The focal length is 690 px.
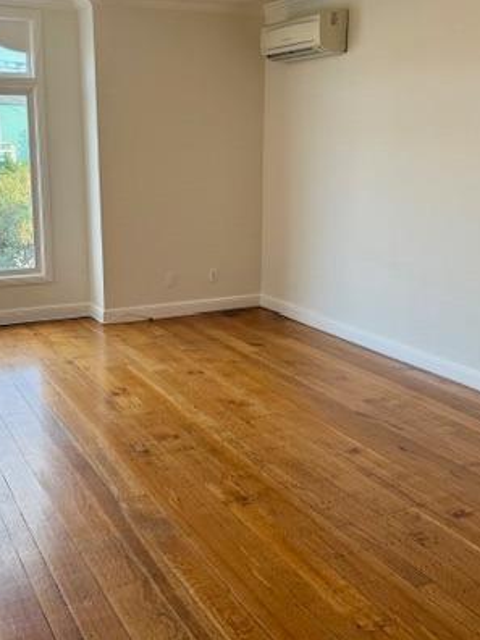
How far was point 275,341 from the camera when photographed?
17.0 ft

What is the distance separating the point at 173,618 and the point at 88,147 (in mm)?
4126

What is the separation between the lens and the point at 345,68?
4.90 m

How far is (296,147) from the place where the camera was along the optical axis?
5.52 metres

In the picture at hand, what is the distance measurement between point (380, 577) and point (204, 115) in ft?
13.6

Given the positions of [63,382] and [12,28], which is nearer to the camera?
[63,382]

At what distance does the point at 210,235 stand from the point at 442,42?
2.44 m

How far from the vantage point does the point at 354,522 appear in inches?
109

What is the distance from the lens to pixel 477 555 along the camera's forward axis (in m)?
2.57

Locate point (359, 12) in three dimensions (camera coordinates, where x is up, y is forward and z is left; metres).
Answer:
(2.10, 4.68, -0.81)

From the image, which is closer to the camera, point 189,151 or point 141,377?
point 141,377

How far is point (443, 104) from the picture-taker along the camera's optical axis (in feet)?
13.8

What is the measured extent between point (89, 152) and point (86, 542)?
365 cm

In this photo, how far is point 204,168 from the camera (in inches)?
225

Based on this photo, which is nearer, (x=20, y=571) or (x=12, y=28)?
(x=20, y=571)

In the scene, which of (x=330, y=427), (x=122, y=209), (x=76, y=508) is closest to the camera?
(x=76, y=508)

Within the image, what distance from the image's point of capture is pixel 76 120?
5.46m

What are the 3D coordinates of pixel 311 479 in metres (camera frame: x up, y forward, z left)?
(-0.69, 3.10, -0.31)

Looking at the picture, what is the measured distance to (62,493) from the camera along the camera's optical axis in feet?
9.51

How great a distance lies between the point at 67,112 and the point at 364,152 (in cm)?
238

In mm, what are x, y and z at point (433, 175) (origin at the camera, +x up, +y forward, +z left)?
(895, 4321, -1186)

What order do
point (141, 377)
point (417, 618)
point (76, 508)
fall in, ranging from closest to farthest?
1. point (417, 618)
2. point (76, 508)
3. point (141, 377)

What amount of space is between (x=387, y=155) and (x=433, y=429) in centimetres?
193
